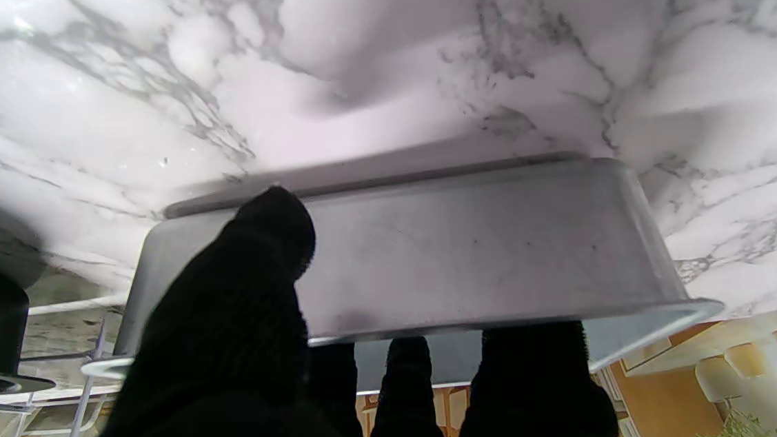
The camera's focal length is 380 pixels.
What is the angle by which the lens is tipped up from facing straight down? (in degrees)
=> 58
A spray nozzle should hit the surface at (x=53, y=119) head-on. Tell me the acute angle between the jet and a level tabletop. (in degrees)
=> 90
